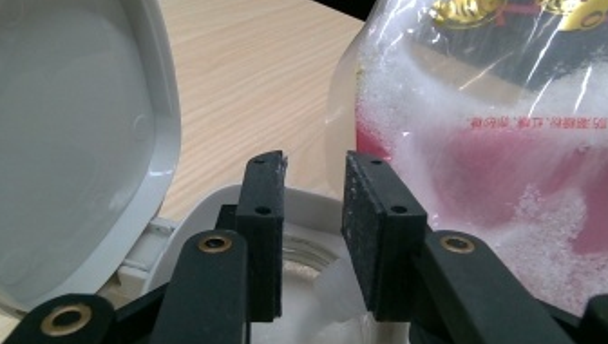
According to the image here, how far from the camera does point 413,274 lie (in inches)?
3.17

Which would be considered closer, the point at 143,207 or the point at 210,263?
the point at 210,263

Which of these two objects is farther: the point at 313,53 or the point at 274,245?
the point at 313,53

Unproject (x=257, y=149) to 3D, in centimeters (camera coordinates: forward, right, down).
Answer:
(31.1, -3.7, -1.8)

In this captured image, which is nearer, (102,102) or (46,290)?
(46,290)

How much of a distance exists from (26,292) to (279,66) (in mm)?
356

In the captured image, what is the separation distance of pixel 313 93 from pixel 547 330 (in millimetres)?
339

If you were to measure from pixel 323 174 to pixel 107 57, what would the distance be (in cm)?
20.7

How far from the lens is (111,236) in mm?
112

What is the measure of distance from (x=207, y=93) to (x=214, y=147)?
0.258ft

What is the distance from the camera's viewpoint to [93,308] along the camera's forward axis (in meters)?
0.059

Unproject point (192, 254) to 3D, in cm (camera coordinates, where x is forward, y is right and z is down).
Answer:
(7.1, -2.0, 1.5)

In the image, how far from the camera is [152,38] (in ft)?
0.364

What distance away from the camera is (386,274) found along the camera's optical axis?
0.081 m

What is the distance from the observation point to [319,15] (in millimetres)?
516

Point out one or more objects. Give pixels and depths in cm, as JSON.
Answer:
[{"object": "hinged flip lid", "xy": [33, 133], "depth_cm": 8.5}]

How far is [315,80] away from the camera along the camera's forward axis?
39.7 centimetres

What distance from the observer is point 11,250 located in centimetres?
8.2
